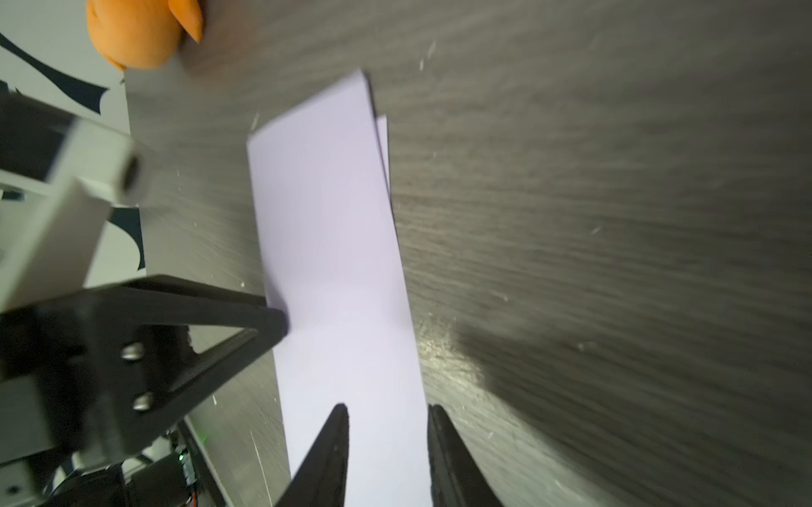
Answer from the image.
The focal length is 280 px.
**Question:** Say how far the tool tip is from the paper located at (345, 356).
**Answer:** 0.062 m

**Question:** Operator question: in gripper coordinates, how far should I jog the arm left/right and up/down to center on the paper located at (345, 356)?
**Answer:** left: 0.022 m, then down: 0.026 m

